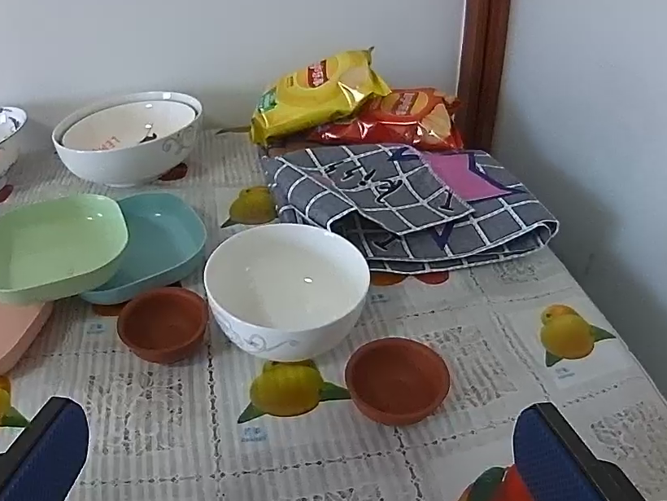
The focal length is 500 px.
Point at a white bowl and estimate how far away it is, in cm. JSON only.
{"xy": [285, 287], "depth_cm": 41.1}
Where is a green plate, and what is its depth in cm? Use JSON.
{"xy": [45, 251], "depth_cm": 43.0}
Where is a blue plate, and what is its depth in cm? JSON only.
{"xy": [167, 236], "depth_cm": 49.3}
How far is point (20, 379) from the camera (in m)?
0.35
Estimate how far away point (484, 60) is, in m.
0.72
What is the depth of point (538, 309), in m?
0.42
